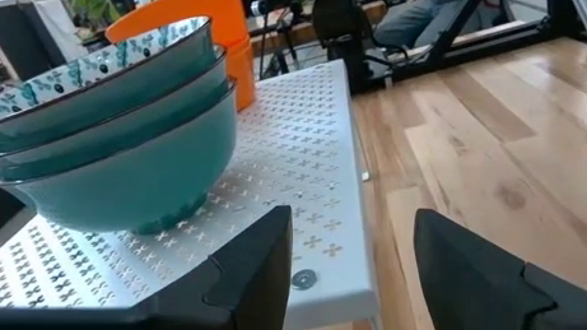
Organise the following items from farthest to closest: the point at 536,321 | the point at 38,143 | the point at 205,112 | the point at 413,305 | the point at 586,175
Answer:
the point at 586,175 > the point at 413,305 > the point at 205,112 > the point at 38,143 > the point at 536,321

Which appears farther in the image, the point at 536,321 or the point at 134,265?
the point at 134,265

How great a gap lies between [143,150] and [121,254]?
0.06 m

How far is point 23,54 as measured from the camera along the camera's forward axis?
12.580 ft

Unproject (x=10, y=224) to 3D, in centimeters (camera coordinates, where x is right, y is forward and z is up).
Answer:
(-210.8, 323.6, -44.6)

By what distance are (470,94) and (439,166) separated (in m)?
0.20

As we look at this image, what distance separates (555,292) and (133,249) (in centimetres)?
18.7

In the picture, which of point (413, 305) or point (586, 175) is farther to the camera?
point (586, 175)

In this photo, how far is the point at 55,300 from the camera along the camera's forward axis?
0.608 ft

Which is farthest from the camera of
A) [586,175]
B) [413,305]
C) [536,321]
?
[586,175]

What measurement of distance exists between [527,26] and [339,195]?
28.67 inches

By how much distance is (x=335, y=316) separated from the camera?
0.477 ft

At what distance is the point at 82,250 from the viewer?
0.723ft

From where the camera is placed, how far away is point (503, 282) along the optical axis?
0.07 metres

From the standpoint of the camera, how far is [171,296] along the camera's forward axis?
0.06m

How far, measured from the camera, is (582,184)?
34.3cm

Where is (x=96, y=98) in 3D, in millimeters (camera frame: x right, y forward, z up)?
(-75, 162, 25)

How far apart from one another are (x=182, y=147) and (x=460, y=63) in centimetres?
66.1

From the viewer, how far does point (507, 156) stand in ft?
1.38

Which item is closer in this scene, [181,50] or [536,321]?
[536,321]

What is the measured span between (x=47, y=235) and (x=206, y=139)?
0.423 feet

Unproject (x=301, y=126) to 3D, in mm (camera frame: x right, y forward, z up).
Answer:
(6, 283, 26)

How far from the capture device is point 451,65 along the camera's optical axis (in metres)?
0.72
